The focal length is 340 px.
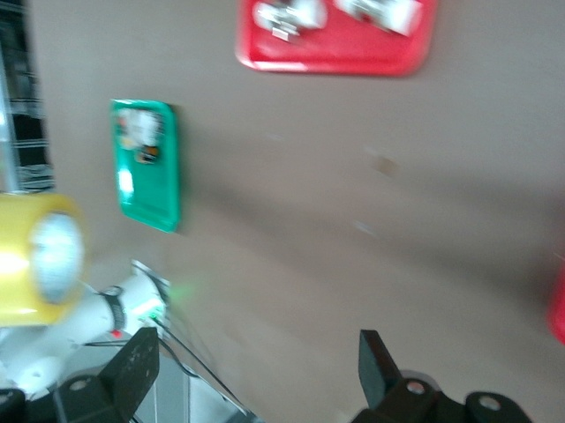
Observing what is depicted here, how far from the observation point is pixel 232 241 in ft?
2.638

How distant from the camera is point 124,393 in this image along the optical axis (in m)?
0.118

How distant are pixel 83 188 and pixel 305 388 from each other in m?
1.041

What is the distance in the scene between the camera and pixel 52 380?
0.784 metres

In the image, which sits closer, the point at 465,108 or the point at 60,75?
the point at 465,108

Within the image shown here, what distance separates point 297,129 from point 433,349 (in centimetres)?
44.4

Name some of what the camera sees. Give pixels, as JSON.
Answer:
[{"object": "tape", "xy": [40, 256]}]

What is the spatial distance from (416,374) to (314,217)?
326 mm

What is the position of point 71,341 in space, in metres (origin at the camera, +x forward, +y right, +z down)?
(0.842, -0.532, 0.321)

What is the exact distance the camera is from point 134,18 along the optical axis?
0.854m

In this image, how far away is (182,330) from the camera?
1029 mm

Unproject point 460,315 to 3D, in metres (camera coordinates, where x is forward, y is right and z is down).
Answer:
(0.521, 0.270, 0.159)

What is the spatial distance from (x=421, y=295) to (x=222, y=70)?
58.3cm

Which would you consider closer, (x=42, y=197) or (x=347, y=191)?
(x=42, y=197)

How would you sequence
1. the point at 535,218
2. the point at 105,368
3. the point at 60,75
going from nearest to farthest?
the point at 105,368 → the point at 535,218 → the point at 60,75

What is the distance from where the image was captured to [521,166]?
43.6 cm

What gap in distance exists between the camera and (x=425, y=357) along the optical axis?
0.570m

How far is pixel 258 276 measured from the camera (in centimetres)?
77.5
